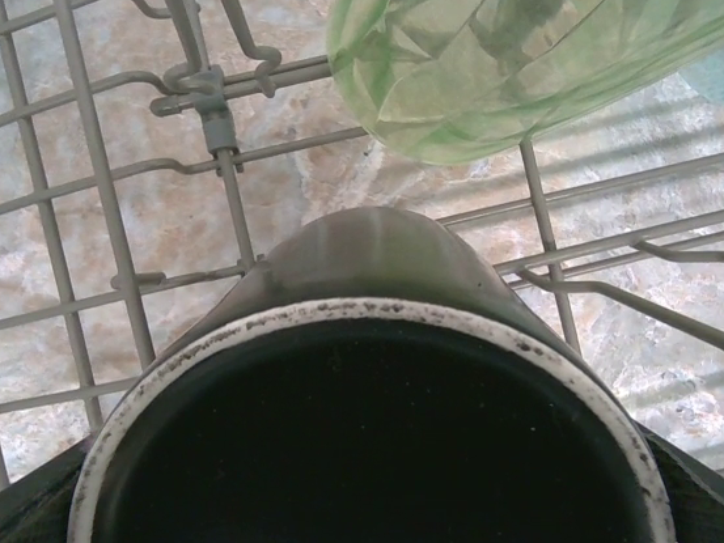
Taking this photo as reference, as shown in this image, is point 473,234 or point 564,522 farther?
point 473,234

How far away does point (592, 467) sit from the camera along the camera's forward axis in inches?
3.13

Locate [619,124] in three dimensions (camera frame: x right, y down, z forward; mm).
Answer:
(114, -65, 224)

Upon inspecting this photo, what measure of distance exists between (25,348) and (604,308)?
0.250 metres

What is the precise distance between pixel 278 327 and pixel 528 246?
0.589 feet

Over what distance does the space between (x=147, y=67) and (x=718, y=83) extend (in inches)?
8.70

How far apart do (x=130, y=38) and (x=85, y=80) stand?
0.312 ft

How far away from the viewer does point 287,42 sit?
22.0 cm

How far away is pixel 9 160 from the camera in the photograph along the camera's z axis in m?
0.217

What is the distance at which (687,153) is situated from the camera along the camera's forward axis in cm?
22.5

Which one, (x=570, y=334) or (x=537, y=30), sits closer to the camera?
(x=537, y=30)

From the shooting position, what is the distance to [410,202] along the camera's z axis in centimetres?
22.1

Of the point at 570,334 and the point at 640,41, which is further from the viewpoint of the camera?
the point at 570,334

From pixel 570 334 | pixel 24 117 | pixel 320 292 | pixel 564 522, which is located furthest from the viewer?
pixel 570 334

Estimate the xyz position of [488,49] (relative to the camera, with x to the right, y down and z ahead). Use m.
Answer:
(0.024, -0.042, 0.096)

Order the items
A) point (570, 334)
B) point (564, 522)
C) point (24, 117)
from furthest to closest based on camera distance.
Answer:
1. point (570, 334)
2. point (24, 117)
3. point (564, 522)

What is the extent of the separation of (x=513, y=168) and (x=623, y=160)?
50 millimetres

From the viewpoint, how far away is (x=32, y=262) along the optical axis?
21.7 centimetres

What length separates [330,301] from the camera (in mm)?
63

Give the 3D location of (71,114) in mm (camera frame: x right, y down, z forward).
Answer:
(-125, -67, 217)

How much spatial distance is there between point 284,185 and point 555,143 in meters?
0.120

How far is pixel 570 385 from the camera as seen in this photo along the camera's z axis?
6.5cm

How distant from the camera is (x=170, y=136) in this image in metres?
0.218
